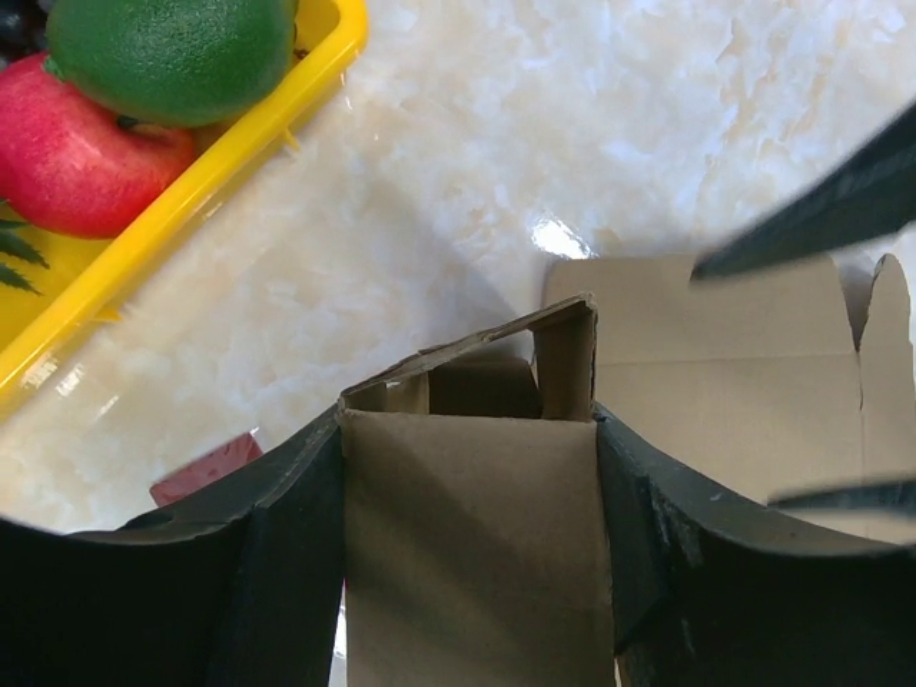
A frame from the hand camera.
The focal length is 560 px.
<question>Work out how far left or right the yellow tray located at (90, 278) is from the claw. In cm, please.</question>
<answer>left by 15.6 cm</answer>
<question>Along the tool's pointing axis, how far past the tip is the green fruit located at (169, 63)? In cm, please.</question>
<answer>11.5 cm</answer>
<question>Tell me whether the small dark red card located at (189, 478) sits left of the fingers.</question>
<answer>yes</answer>
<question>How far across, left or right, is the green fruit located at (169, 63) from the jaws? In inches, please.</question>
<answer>left by 4.1 in</answer>
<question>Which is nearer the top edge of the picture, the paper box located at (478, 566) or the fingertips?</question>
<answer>the fingertips</answer>
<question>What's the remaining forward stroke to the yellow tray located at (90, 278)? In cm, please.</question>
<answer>8.5 cm</answer>
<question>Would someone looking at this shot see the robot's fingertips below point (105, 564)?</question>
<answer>no</answer>
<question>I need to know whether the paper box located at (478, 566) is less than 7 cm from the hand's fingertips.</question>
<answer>yes</answer>
